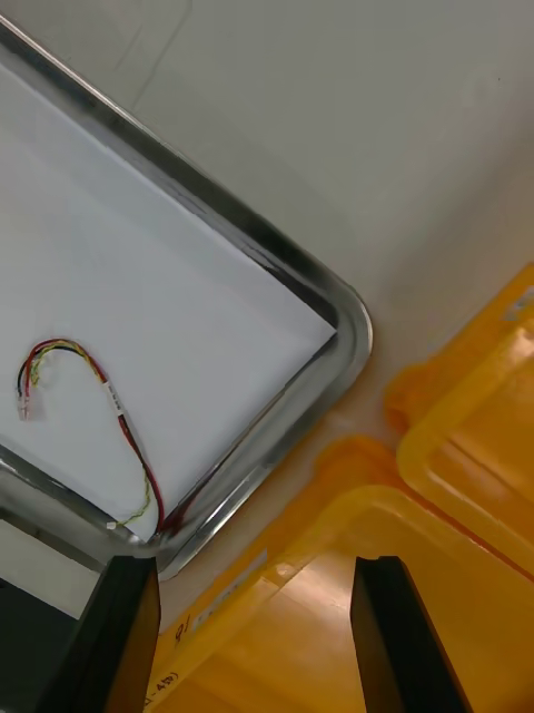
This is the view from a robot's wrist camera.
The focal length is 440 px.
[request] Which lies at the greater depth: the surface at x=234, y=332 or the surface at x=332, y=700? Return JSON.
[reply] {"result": "surface at x=332, y=700"}
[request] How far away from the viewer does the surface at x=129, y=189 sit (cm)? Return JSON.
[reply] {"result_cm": 24.2}
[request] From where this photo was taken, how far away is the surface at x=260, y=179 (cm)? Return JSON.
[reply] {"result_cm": 24.0}
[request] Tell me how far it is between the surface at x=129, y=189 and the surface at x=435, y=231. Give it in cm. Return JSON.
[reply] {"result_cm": 17.2}
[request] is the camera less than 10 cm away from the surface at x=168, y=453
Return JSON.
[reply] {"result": false}
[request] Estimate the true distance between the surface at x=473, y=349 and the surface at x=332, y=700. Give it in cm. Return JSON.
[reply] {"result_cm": 34.6}
